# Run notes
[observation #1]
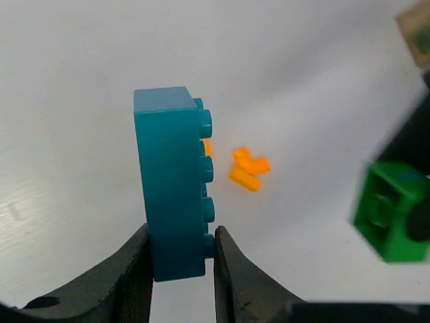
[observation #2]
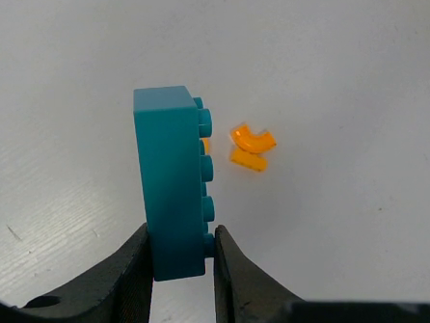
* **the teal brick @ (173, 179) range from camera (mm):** 120
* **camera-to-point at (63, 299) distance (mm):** 73
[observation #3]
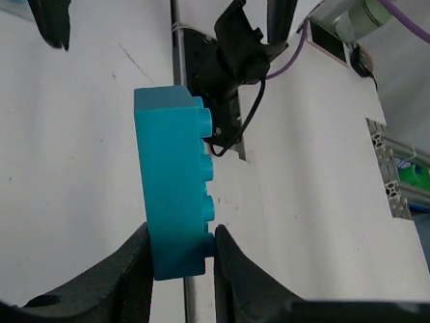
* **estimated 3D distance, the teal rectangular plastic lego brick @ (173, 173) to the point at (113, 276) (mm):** 40
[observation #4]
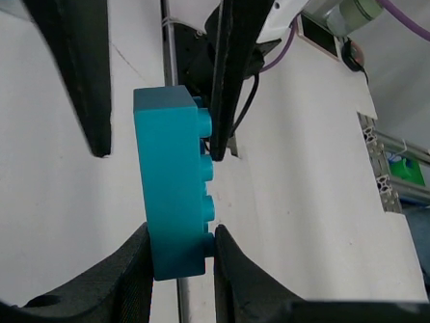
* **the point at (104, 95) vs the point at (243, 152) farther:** point at (243, 152)
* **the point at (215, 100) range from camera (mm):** 120
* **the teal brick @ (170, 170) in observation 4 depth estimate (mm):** 118
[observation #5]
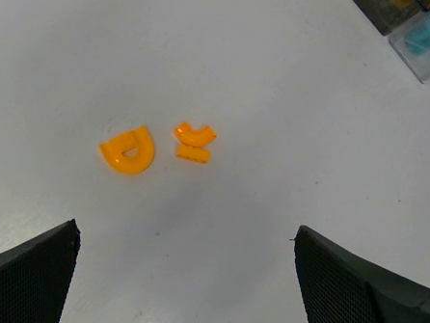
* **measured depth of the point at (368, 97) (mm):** 464
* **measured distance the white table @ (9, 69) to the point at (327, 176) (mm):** 342
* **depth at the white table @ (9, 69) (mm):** 343
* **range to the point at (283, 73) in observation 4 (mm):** 761
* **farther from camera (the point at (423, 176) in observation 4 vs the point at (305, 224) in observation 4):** point at (423, 176) in observation 4
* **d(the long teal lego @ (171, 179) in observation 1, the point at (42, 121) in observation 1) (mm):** 260
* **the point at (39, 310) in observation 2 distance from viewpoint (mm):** 65
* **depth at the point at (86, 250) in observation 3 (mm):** 377
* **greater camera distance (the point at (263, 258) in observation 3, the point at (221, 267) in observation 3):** point at (263, 258) in observation 3
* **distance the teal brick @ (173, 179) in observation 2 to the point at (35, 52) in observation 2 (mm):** 281
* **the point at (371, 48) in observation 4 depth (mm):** 1225
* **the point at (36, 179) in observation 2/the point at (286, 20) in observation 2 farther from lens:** point at (286, 20) in observation 2
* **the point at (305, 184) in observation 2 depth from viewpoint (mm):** 368
